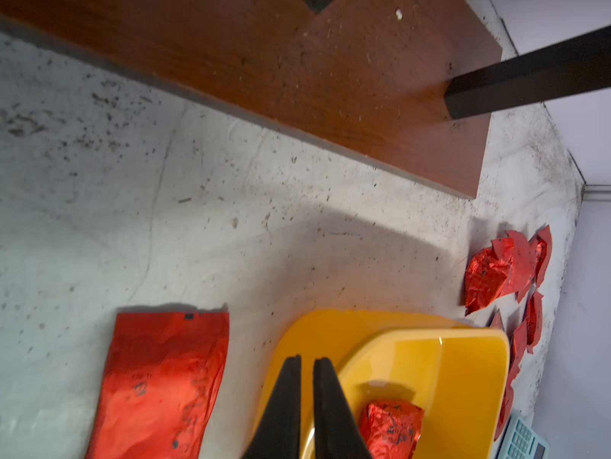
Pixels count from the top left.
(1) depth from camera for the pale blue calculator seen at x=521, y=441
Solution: About 49.3 centimeters.
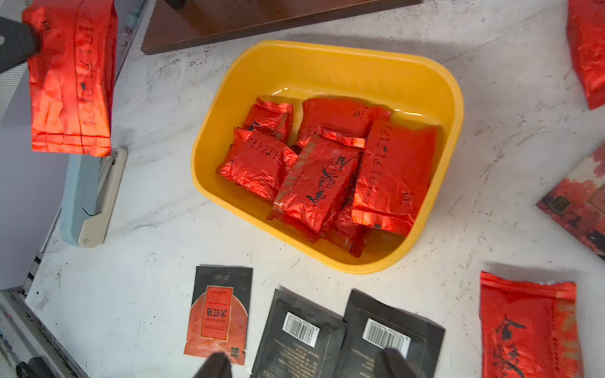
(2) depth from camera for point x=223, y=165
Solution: About 33.4 centimeters.
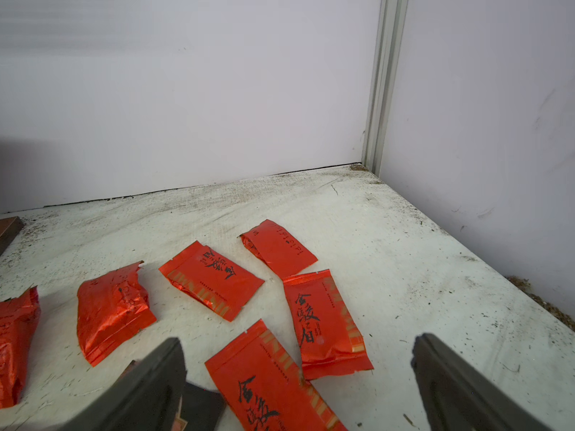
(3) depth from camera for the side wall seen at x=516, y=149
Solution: About 25.9 centimeters.
